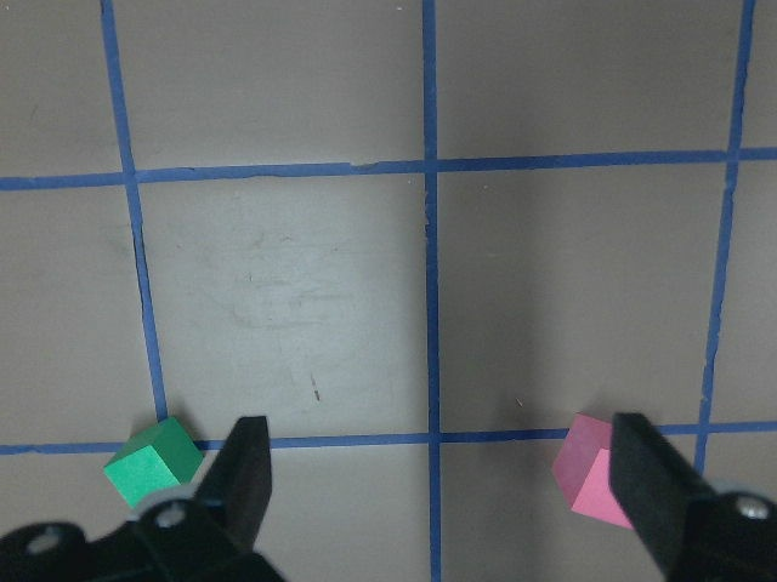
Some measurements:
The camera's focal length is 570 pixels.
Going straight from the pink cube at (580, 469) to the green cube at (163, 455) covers 33.9 cm.
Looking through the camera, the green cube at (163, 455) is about 46.1 cm away.
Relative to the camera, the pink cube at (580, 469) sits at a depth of 46.1 cm.
